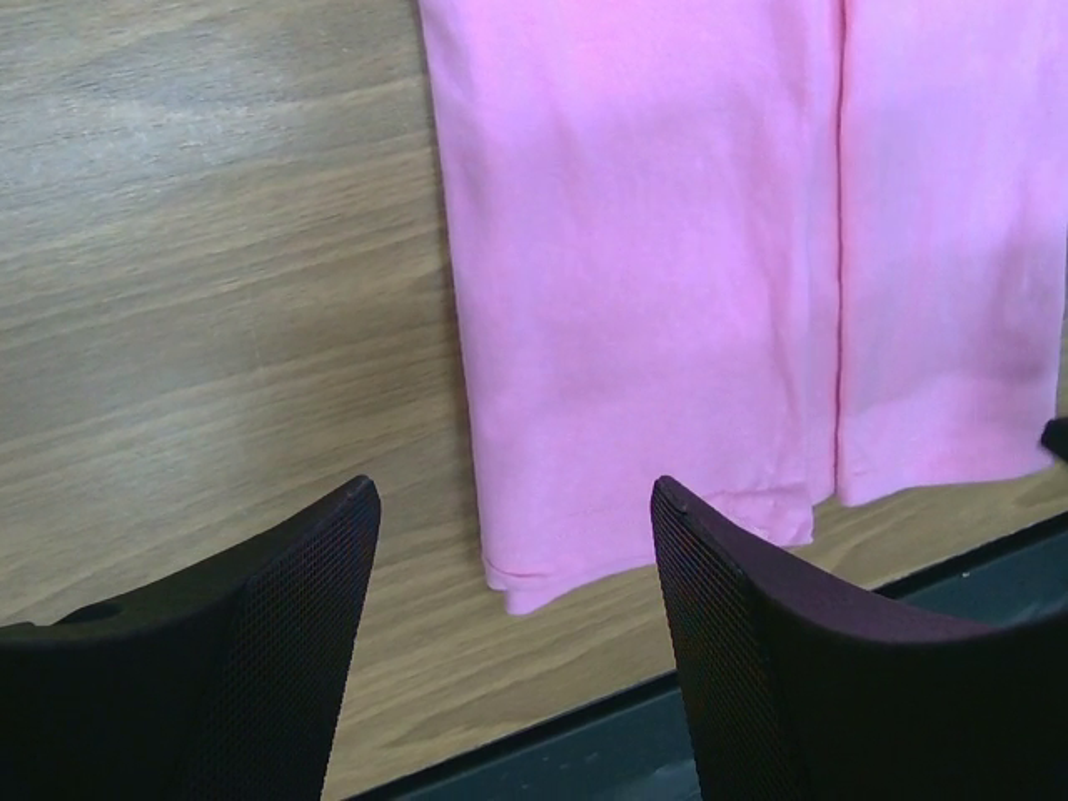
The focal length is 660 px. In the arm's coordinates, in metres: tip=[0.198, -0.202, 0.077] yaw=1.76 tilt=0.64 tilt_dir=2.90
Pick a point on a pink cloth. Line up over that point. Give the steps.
Pink cloth: at (755, 332)
Spot straight below the gripper: (457, 409)
Error right in the picture ≈ 0.106 m
Error up in the picture ≈ 0.018 m
Picture right, in the arm's axes = (cos(yaw), sin(yaw)) = (cos(1.76), sin(1.76)) = (-0.188, 0.982)
Picture up, in the arm's axes = (-sin(yaw), cos(yaw)) = (-0.982, -0.188)
Move = error right · picture right + error up · picture up = 0.106 · (-0.188, 0.982) + 0.018 · (-0.982, -0.188) = (-0.038, 0.101) m
New position = tip + move = (0.198, -0.202) + (-0.038, 0.101) = (0.160, -0.101) m
Distance to move = √((-0.038)² + 0.101²) = 0.108 m
Lined up before moving (within 0.02 m)? 0.108 ≥ 0.02, so no
